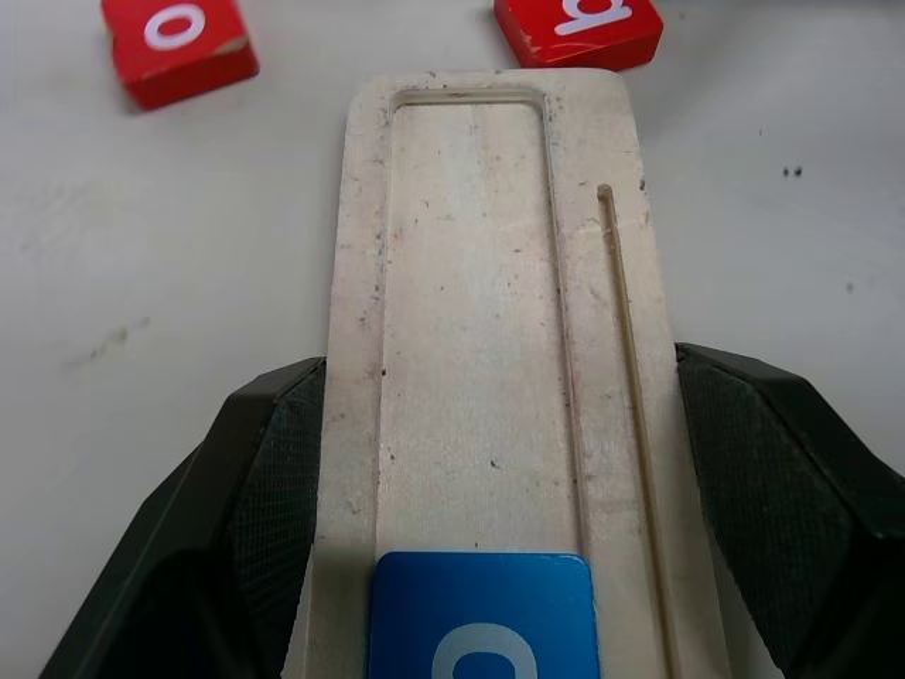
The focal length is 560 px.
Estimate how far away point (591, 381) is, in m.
0.099
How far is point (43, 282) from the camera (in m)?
0.121
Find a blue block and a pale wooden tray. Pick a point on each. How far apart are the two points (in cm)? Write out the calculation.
Blue block: pixel (485, 616), depth ≈ 8.1 cm
Pale wooden tray: pixel (504, 409), depth ≈ 9.9 cm
Difference across the image ≈ 2.8 cm
Depth difference = 9.9 − 8.1 = 1.8 cm
Straight-line distance = √(difference across the image² + depth difference²) = √(2.8² + 1.8²) = 3.3 cm
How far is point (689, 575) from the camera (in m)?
0.084
